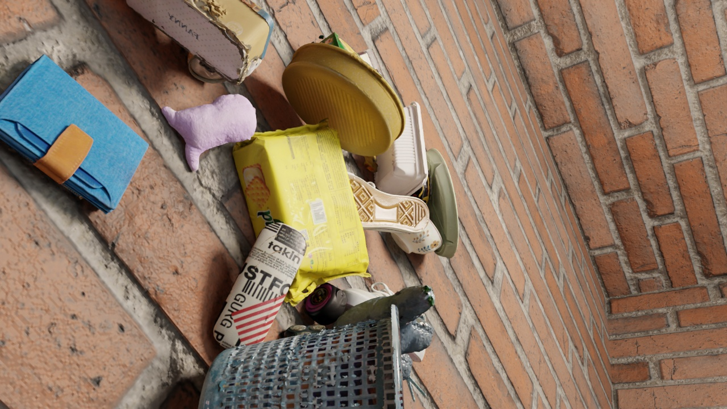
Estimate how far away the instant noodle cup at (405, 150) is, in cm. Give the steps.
Opposite edges: (412, 102), (411, 195)
Actual size ≈ 18.1 cm
Size in pixels = √((412 − 411)² + (195 − 102)²) = 93 px
Focal length ≈ 520 px
Depth = focal length × actual size ÷ size in pixels = 520 × 18.1 ÷ 93 = 101.2 cm
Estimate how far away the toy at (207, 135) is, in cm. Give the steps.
Opposite edges: (182, 137), (251, 103)
Actual size ≈ 9.6 cm
Size in pixels = √((251 − 182)² + (137 − 103)²) = 77 px
Depth = focal length × actual size ÷ size in pixels = 520 × 9.6 ÷ 77 = 64.8 cm
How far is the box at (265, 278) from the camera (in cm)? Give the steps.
Opposite edges: (289, 225), (227, 348)
Actual size ≈ 16.4 cm
Size in pixels = √((289 − 227)² + (348 − 225)²) = 138 px
Depth = focal length × actual size ÷ size in pixels = 520 × 16.4 ÷ 138 = 61.8 cm
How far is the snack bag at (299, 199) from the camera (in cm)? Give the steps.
Opposite edges: (256, 132), (303, 300)
Actual size ≈ 24.4 cm
Size in pixels = √((303 − 256)² + (300 − 132)²) = 174 px
Depth = focal length × actual size ÷ size in pixels = 520 × 24.4 ÷ 174 = 72.9 cm
